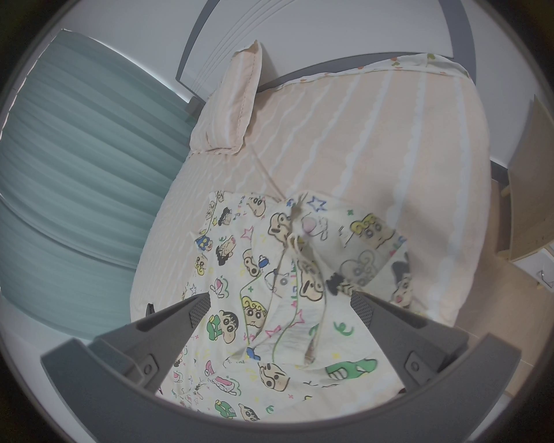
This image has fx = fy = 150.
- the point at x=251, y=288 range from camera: 20 cm
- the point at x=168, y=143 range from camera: 111 cm
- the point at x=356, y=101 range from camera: 23 cm
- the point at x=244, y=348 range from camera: 17 cm
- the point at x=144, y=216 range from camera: 115 cm
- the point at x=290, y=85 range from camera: 41 cm
